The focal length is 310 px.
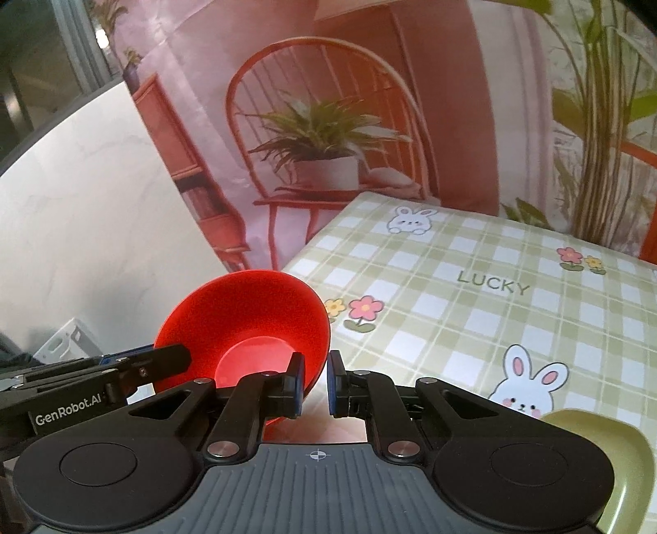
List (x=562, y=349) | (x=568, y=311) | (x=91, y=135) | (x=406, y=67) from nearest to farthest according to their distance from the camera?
(x=562, y=349), (x=568, y=311), (x=406, y=67), (x=91, y=135)

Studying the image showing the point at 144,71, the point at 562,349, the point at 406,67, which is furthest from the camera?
the point at 144,71

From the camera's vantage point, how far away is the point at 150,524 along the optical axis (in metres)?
0.033

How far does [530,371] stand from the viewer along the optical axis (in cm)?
24.1

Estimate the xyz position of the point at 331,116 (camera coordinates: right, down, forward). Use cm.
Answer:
(2.9, -30.5, 48.9)

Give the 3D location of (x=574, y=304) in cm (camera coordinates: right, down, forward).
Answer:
(30.9, 2.1, 26.9)

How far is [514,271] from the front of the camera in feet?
1.103

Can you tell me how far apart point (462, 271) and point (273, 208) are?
1.775 ft

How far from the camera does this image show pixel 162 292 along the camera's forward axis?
1123mm

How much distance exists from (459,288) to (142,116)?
0.901 metres

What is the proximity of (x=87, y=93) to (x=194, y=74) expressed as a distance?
695 mm

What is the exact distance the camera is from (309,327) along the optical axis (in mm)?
185

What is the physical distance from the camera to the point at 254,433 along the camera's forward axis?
0.208 ft

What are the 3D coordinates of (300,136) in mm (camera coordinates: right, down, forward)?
(-28, -297, 556)

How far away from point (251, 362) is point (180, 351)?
0.048 metres

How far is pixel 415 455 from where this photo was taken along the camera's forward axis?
2.10 inches

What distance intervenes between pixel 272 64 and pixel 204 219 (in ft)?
1.863

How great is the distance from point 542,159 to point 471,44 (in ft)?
0.653

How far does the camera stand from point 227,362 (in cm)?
20.0

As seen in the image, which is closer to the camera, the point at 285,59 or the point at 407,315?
the point at 407,315

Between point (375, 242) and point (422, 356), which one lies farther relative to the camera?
point (375, 242)

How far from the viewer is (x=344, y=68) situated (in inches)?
15.59

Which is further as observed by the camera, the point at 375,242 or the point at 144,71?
the point at 144,71
